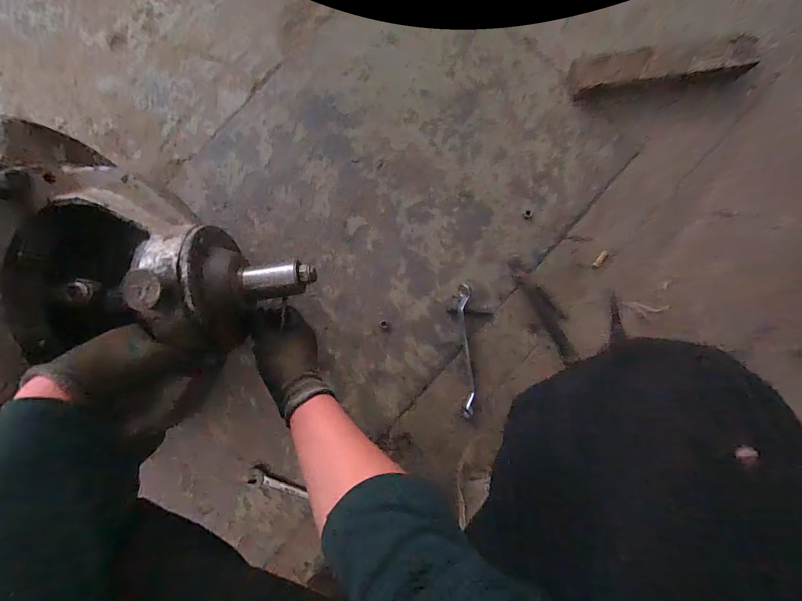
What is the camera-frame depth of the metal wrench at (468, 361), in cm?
65.9
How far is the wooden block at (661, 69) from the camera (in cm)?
67.9
